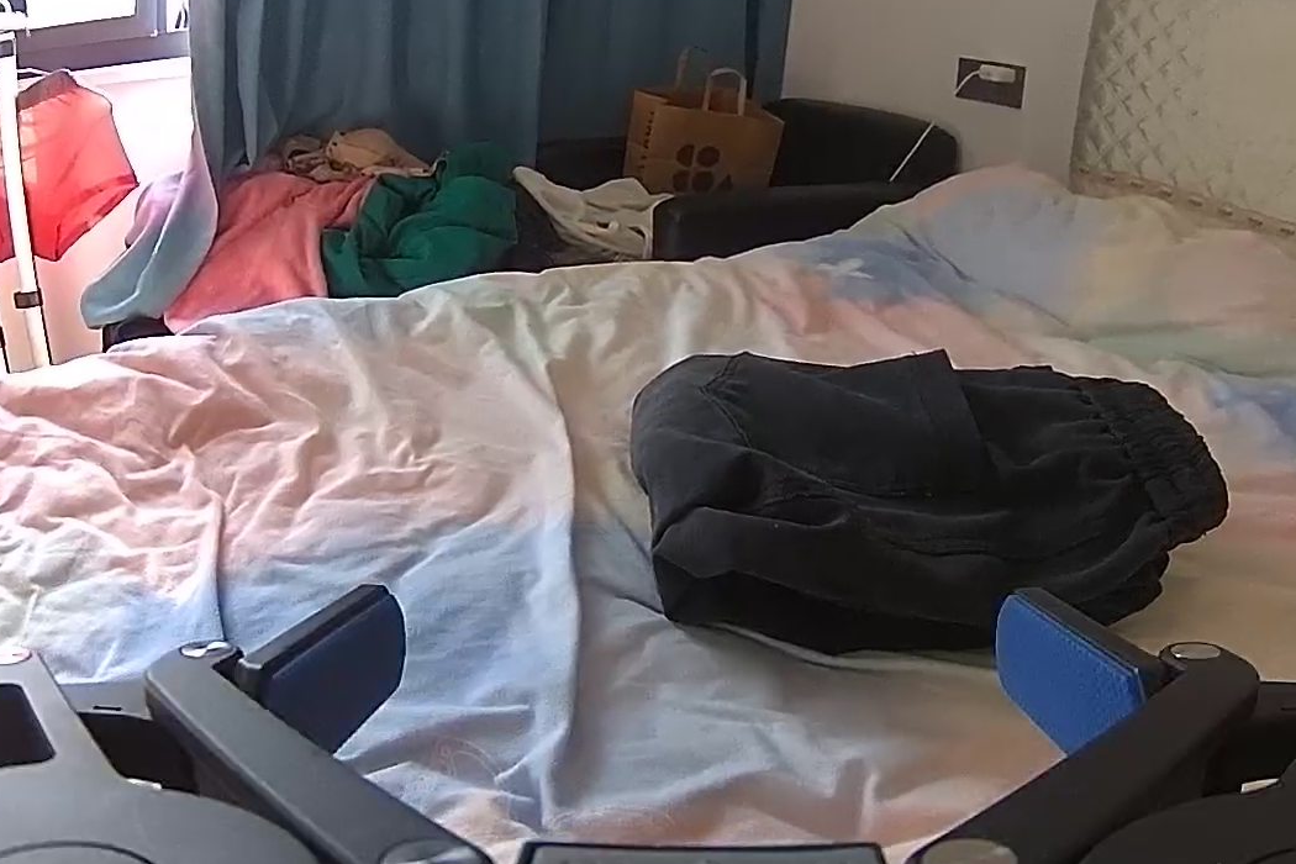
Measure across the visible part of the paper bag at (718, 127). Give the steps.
Physical size ≈ 34.3 cm
Edges: (629, 117), (780, 134)
Size in the image = sqrt((780 - 629)^2 + (134 - 117)^2) = 152 px
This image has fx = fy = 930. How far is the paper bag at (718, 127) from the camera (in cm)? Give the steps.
Distance from the camera = focal length * physical size / size in the image = 930 * 34.3 / 152 = 209.9 cm
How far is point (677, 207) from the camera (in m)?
1.55
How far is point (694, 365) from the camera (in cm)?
68.3
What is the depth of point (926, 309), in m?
1.09
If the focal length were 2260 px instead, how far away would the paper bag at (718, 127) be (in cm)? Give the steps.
Distance from the camera = focal length * physical size / size in the image = 2260 * 34.3 / 152 = 510.0 cm
